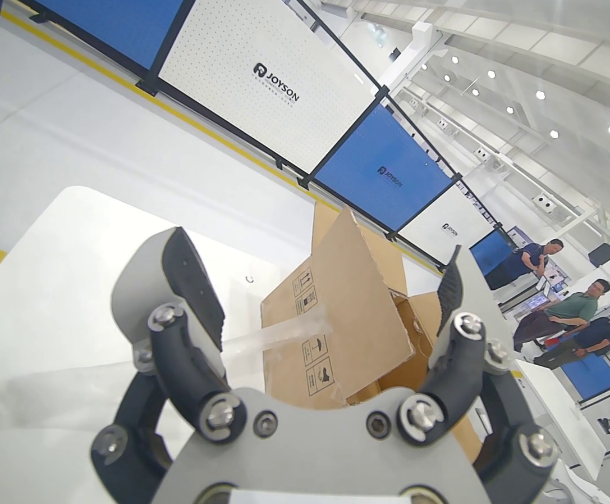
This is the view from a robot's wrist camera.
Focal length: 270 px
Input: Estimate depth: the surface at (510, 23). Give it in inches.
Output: 162.8 in.
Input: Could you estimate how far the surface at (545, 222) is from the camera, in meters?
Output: 5.114 m.
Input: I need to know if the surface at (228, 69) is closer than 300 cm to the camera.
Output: Yes.
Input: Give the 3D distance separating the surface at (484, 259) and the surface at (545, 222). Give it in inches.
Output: 95.7 in.
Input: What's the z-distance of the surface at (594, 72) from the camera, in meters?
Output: 3.254 m.
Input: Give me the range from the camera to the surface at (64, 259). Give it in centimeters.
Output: 36.6 cm.
